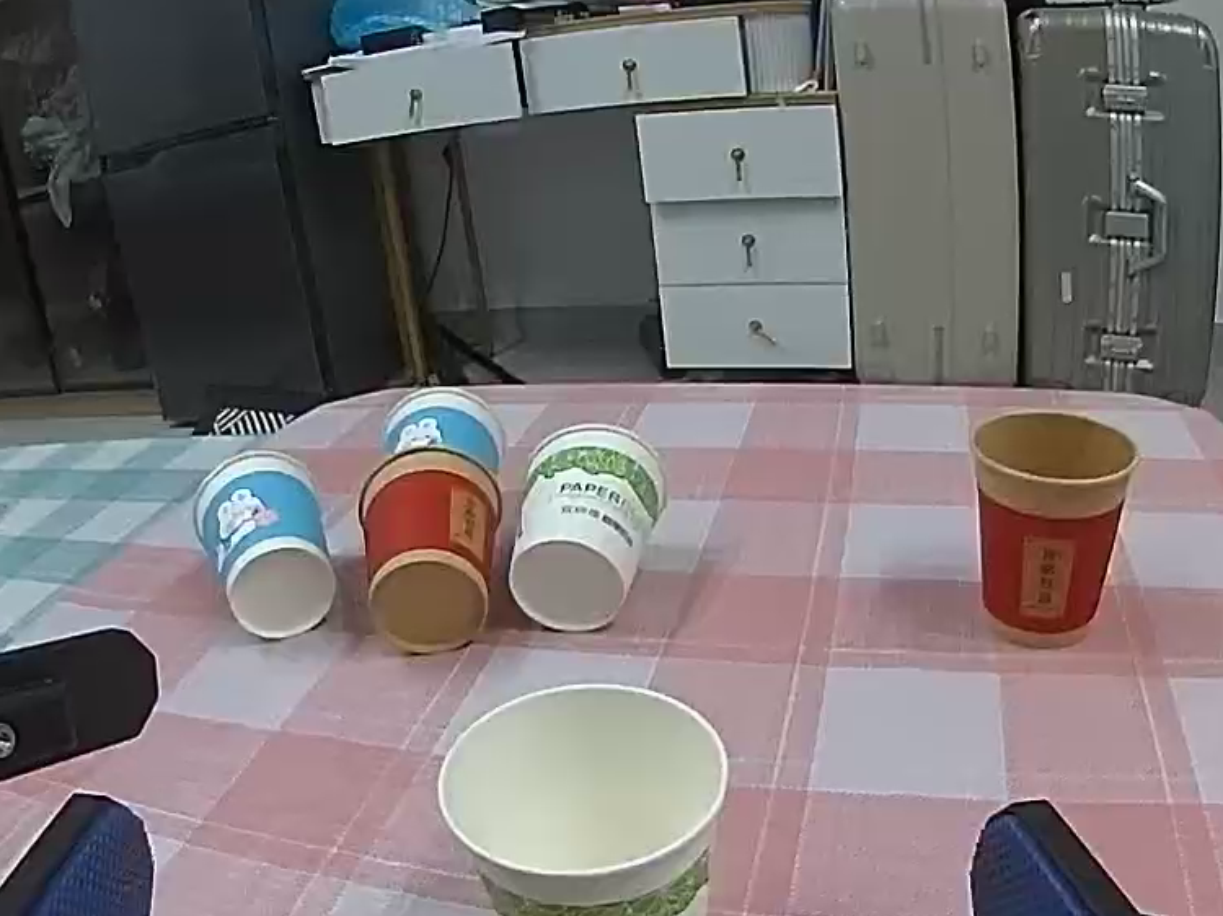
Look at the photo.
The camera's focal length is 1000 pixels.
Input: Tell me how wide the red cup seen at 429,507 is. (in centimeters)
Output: I'd estimate 5.9 centimeters.
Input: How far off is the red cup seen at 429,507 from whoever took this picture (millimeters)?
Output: 475 millimeters from the camera.
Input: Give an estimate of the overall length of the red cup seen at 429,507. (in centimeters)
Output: Roughly 10.2 centimeters.
